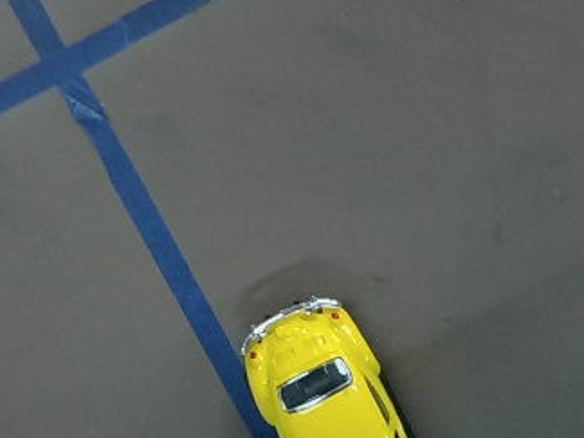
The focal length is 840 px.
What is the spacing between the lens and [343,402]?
0.290 meters

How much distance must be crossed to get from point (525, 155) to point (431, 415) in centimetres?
10.7

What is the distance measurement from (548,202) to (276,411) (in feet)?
0.419

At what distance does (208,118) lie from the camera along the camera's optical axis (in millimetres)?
304

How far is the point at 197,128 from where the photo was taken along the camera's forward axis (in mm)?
305

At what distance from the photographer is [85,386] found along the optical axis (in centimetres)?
32.1

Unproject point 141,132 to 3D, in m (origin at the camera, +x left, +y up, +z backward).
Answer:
(0.055, 0.031, -0.304)

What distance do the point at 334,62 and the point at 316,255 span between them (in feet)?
0.236

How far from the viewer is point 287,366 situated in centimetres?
29.7

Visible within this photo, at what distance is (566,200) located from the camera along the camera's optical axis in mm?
316

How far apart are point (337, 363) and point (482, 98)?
11.0cm

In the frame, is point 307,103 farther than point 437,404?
No

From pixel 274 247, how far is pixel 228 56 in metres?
0.073

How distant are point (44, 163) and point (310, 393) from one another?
126 mm

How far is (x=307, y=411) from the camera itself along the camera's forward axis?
0.290 meters

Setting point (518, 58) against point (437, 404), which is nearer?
point (518, 58)

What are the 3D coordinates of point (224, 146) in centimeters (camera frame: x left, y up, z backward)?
(2.5, 2.6, -30.6)

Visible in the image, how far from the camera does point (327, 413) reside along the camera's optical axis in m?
0.290

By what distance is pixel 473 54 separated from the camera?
0.998ft

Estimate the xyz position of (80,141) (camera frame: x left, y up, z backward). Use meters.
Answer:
(0.077, 0.028, -0.303)
